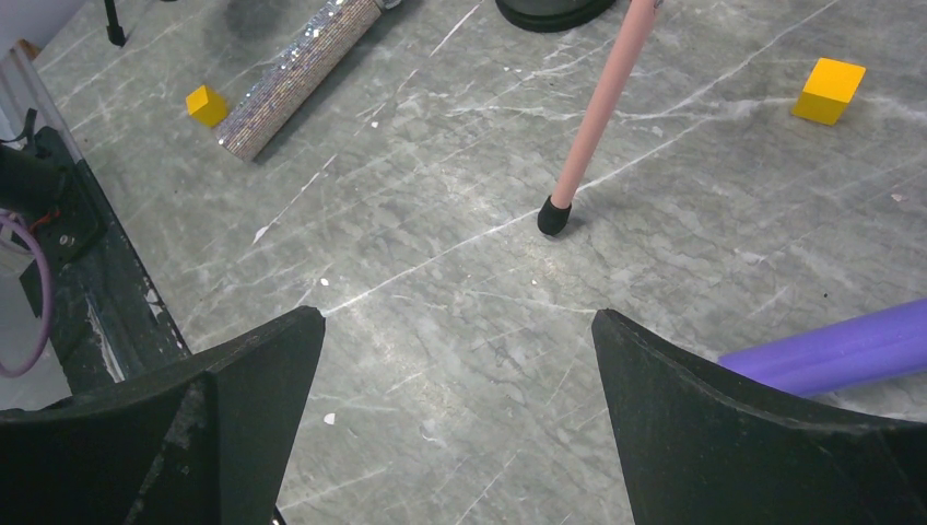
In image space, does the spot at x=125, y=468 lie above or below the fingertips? Below
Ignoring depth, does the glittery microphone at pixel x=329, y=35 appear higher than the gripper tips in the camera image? Yes
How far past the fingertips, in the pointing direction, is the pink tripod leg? 145 millimetres
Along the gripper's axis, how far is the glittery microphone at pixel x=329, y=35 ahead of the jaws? 332 millimetres
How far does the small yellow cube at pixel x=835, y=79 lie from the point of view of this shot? 277 millimetres
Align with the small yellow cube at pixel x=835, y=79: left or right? Right
